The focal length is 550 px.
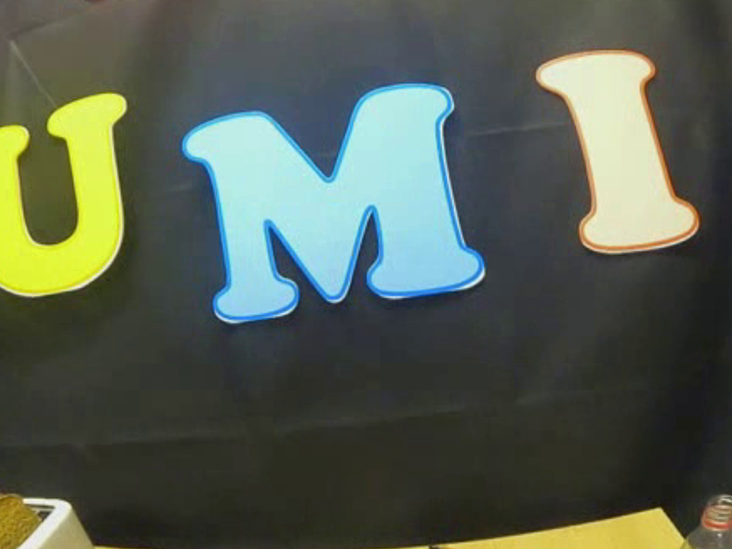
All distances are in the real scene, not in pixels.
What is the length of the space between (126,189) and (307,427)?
0.424 metres

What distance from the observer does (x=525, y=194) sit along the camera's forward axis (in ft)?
2.027

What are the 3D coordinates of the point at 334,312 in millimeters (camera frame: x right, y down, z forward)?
(-38, 51, 638)

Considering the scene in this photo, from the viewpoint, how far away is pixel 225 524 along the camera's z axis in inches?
26.00

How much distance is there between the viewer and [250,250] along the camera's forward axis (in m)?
0.642

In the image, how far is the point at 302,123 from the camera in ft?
2.076

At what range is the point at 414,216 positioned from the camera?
24.74 inches

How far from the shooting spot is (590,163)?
0.607 m

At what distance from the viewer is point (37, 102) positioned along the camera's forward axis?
2.116ft

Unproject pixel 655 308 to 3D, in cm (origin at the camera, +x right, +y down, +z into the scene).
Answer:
(36.9, 3.8, 60.9)

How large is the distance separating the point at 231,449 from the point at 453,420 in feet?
0.957

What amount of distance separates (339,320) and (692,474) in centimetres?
56.3

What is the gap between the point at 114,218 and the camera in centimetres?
64.8

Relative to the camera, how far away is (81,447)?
2.183ft

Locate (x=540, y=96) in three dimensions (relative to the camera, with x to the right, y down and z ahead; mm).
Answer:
(220, -254, 612)

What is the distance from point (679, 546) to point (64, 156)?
971mm

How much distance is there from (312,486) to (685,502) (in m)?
0.551

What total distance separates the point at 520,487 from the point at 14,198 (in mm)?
842
